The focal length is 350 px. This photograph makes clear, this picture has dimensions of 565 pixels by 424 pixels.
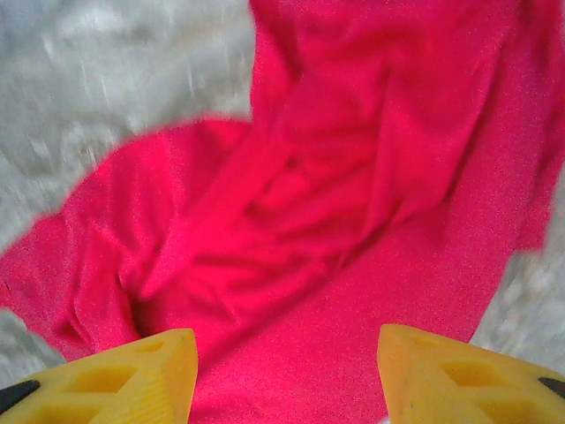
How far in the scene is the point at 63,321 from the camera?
0.346 metres

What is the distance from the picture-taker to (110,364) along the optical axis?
7.1 centimetres

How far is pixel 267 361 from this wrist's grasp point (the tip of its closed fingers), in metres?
0.191

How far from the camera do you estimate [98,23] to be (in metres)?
0.323

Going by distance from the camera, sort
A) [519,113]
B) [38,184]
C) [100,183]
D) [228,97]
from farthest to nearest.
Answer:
[38,184], [100,183], [228,97], [519,113]

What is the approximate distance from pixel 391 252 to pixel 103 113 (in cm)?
30.3

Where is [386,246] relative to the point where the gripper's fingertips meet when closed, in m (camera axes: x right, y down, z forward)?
(0.064, -0.014, 0.125)

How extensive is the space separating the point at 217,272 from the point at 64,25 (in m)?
0.295

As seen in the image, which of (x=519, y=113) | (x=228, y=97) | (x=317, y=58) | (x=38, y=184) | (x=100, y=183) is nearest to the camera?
(x=519, y=113)

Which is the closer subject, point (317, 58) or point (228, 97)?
point (317, 58)

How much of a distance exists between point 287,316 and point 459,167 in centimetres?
15.7

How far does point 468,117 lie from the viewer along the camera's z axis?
197 mm

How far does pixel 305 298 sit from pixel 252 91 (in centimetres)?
15.6

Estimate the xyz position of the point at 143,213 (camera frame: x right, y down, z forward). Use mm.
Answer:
(-126, 1, 309)

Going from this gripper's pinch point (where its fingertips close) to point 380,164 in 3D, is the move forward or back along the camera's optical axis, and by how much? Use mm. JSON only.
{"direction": "forward", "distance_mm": 121}

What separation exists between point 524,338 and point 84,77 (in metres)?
0.432

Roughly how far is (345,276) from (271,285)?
0.063 m

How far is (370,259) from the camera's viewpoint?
0.224 m

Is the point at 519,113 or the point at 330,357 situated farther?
the point at 330,357

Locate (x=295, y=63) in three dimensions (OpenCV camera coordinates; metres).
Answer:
(0.008, -0.103, 0.238)

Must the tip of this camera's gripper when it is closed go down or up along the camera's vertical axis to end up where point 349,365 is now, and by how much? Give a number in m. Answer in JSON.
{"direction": "down", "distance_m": 0.074}

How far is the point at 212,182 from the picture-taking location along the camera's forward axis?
0.891 ft

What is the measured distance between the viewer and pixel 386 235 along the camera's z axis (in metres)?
0.219

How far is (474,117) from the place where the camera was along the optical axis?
0.196m

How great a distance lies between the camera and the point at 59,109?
37.0cm

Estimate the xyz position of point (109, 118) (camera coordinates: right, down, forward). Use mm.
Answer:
(-172, -92, 338)
